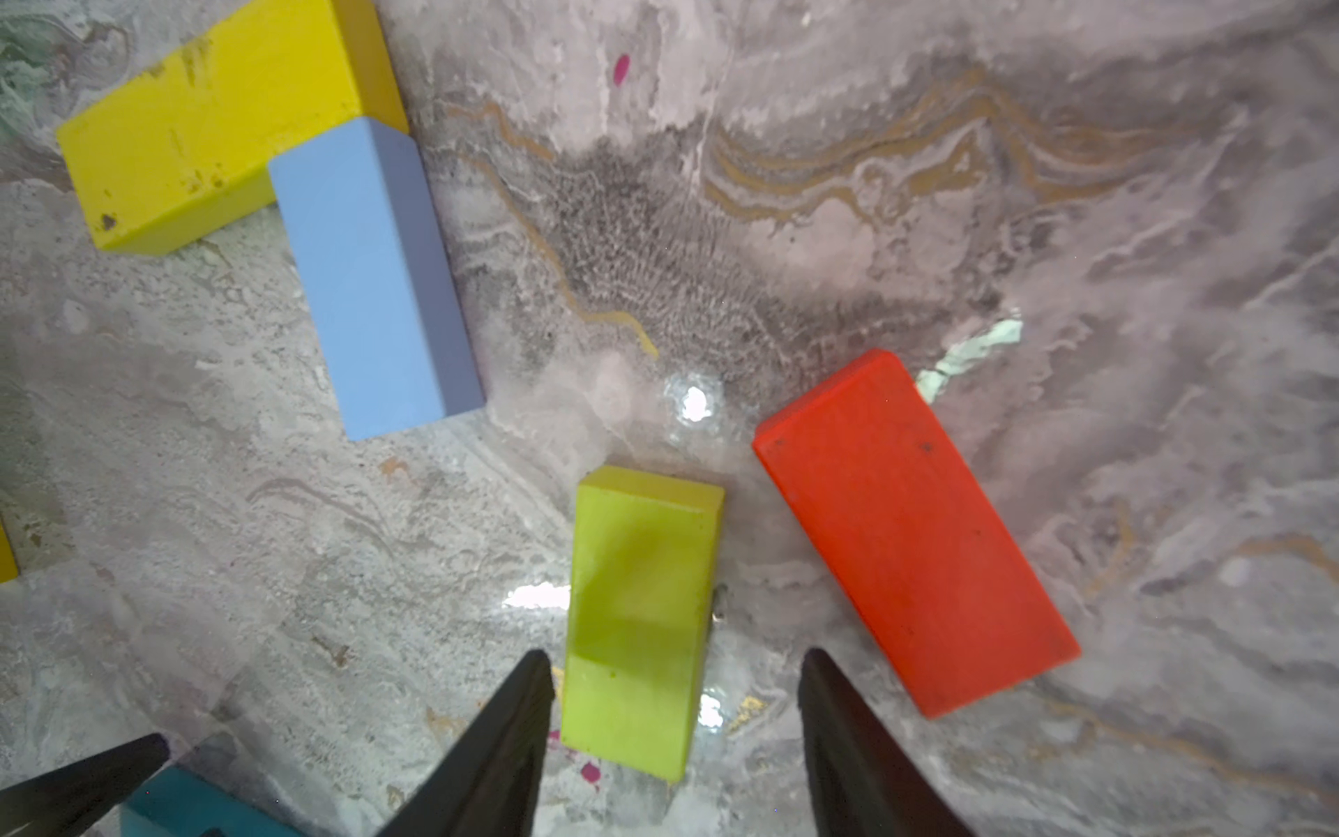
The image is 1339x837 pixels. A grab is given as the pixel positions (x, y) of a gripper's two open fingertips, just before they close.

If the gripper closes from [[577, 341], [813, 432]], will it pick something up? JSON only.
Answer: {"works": false, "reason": "misses"}

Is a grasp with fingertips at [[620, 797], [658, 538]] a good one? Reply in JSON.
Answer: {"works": false, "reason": "finger_hits_object"}

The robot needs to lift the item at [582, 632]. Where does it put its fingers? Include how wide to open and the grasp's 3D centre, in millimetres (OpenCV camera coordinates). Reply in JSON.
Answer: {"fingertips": [[543, 582], [757, 638]], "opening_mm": 53, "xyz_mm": [-6, 44, 112]}

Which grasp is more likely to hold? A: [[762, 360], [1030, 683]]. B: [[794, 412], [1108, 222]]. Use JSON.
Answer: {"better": "A", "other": "finger_hits_object"}

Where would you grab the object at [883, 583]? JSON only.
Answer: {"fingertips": [[784, 581], [1027, 446]]}

